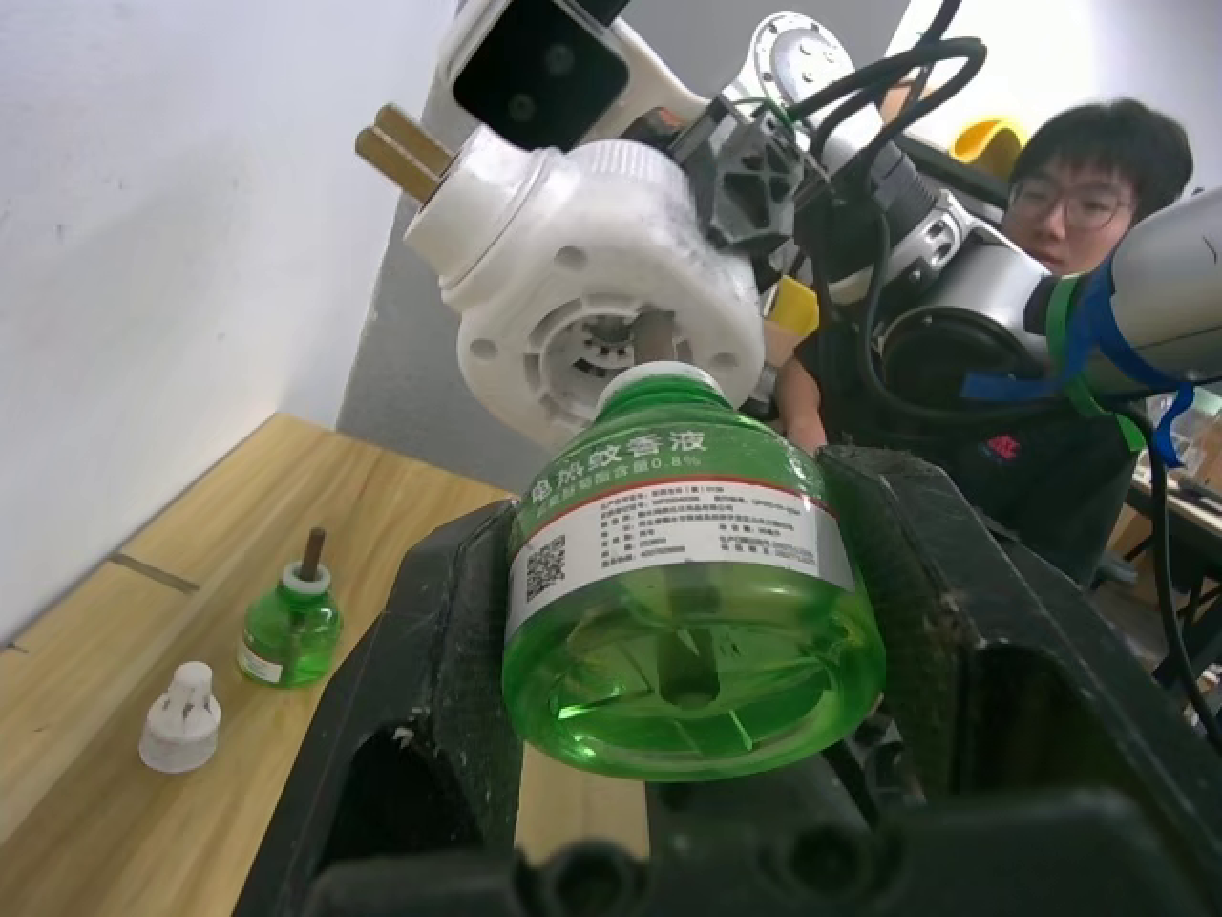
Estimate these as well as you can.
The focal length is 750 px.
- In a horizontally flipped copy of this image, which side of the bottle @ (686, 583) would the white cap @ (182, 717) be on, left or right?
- Right
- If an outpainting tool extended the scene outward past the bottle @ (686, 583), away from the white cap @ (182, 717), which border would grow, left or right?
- Right
